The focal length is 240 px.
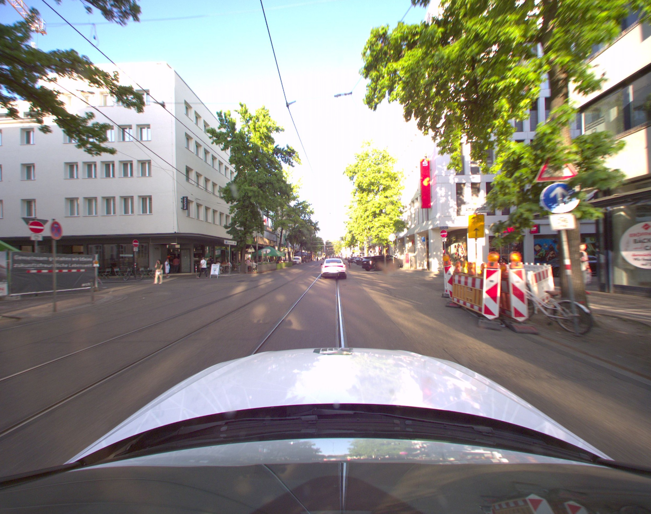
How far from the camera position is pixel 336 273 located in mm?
16360

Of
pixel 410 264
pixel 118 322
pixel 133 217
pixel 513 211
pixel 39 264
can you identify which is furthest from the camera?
pixel 410 264

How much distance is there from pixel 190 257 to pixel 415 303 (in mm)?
22572

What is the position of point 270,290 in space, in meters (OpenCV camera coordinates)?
(-2.90, 1.69, 11.87)

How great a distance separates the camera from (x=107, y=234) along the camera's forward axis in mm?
21461

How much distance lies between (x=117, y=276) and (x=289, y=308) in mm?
22318

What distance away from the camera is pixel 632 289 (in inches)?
302

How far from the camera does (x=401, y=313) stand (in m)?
6.70

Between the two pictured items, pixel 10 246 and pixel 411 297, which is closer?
pixel 411 297

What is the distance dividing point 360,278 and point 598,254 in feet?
37.6

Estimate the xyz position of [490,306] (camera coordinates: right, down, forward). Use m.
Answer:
(3.56, 1.11, 5.42)

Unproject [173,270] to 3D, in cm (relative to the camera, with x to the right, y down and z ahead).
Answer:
(-1565, 151, 2441)

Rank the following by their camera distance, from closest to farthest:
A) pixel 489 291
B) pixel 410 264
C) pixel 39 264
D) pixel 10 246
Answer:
1. pixel 489 291
2. pixel 39 264
3. pixel 10 246
4. pixel 410 264

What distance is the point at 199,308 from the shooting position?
7814mm

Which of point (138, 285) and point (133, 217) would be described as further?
point (133, 217)

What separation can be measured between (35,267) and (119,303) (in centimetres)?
534

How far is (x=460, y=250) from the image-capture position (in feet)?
79.7

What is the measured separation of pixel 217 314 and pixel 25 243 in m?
28.4

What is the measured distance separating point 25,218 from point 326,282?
28.5 metres

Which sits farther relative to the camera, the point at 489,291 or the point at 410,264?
the point at 410,264

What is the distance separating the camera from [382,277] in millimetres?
17656

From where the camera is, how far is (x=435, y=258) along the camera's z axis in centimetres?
2198

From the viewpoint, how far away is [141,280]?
1945 cm
